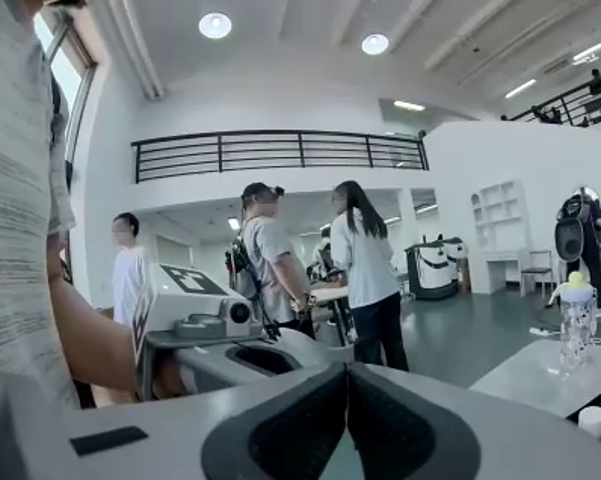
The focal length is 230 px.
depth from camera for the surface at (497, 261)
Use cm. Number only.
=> 296.2
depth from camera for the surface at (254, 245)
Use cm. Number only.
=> 137.7
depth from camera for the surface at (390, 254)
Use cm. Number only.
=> 135.2
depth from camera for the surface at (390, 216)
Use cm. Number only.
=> 514.6
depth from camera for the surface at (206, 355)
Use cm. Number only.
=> 14.2
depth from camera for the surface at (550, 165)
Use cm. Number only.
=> 207.1
